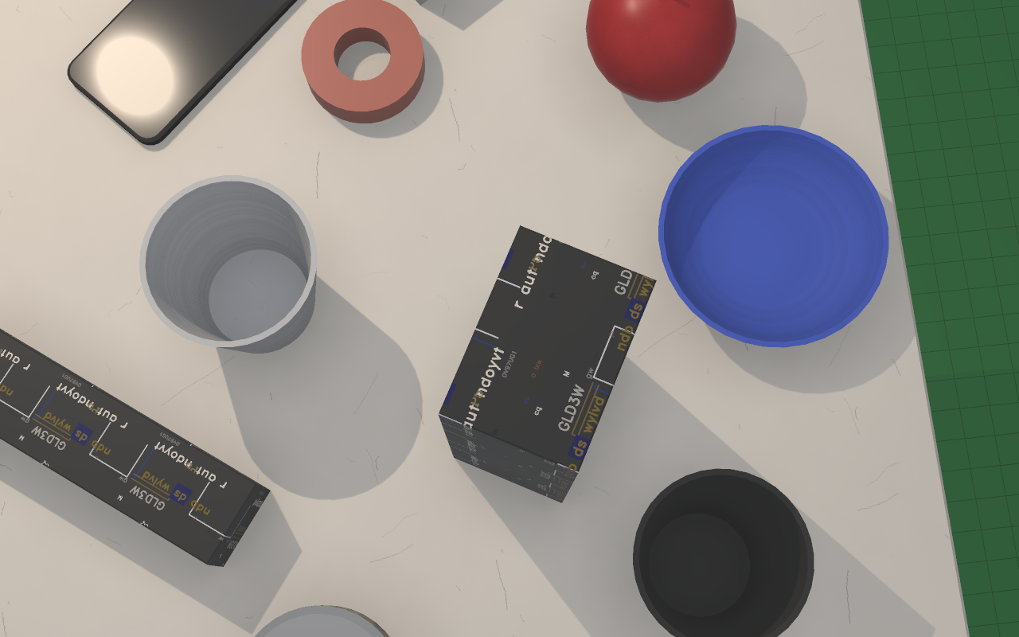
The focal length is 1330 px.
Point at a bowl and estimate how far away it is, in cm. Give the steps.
Position in the image: (773, 236)
Edge pixels: (658, 236), (888, 236)
Size in the image = 888 - 658 = 230 px
Actual size ~ 12.3 cm
Depth = focal length * actual size / size in the image = 1330 * 12.3 / 230 = 71.1 cm
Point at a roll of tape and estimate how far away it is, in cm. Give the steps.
Position in the image: (349, 31)
Edge pixels: (302, 61), (424, 61)
Size in the image = 424 - 302 = 122 px
Actual size ~ 6.9 cm
Depth = focal length * actual size / size in the image = 1330 * 6.9 / 122 = 75.2 cm
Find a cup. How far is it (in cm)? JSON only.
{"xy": [231, 265], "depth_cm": 73.9}
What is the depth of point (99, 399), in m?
0.687
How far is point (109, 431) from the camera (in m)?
0.683
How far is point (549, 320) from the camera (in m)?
0.564
